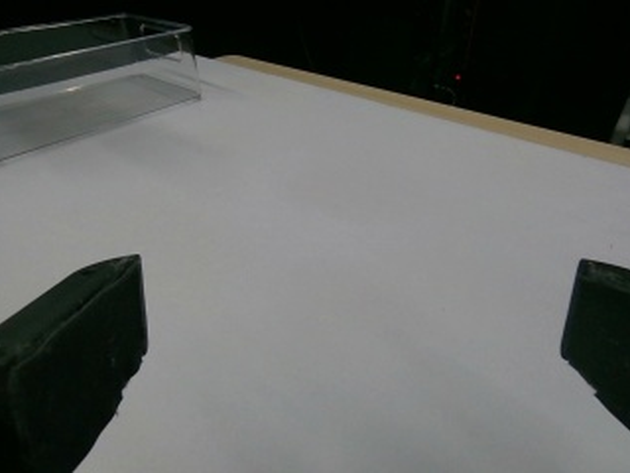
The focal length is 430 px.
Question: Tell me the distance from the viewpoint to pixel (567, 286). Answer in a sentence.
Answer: The range from the camera to pixel (567, 286) is 24.0 cm.

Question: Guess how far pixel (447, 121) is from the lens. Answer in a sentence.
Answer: Relative to the camera, pixel (447, 121) sits at a depth of 43.4 cm.

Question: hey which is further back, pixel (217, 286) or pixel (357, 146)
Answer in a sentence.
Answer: Checking pixel (217, 286) against pixel (357, 146), the farther from the camera turns out to be pixel (357, 146).

